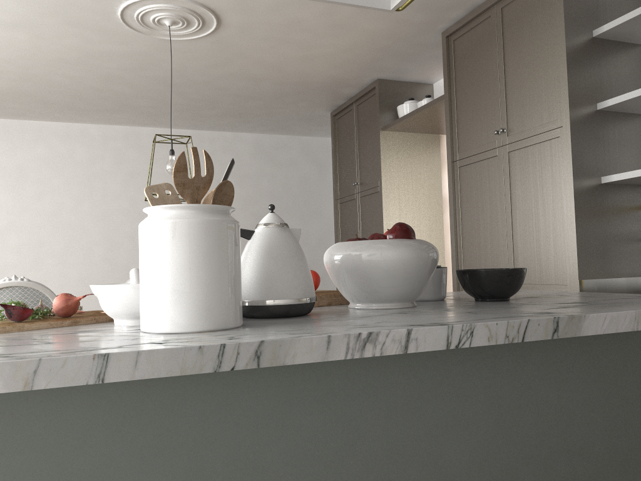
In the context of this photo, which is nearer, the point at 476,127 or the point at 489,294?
the point at 489,294

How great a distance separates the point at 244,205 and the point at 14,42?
117 inches

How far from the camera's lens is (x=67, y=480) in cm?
76

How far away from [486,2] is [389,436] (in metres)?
3.06

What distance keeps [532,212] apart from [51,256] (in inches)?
181

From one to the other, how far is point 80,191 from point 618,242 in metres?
4.90

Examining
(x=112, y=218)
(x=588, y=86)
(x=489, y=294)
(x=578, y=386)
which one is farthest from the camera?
(x=112, y=218)

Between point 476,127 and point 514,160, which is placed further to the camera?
point 476,127

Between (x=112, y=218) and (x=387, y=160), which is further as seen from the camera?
(x=112, y=218)

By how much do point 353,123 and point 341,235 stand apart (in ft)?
3.57

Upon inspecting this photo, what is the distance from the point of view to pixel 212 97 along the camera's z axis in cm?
498

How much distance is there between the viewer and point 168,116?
18.2 feet

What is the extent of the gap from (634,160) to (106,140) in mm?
4861

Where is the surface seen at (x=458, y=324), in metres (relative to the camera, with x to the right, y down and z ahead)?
(0.22, 0.13, 0.89)

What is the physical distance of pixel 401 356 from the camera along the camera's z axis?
95 centimetres

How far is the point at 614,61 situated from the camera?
9.34 feet

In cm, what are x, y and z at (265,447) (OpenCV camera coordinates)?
(-8, 32, 86)

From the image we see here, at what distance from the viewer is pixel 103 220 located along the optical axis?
5.72 metres

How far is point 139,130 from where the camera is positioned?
5.90 m

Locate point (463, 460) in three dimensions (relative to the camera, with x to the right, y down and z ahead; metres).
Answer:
(0.25, 0.39, 0.98)

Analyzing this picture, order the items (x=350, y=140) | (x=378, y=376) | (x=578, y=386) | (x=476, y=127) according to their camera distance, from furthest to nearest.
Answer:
(x=350, y=140), (x=476, y=127), (x=578, y=386), (x=378, y=376)

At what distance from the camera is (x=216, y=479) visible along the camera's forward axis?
2.71ft

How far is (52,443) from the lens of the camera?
0.75 m
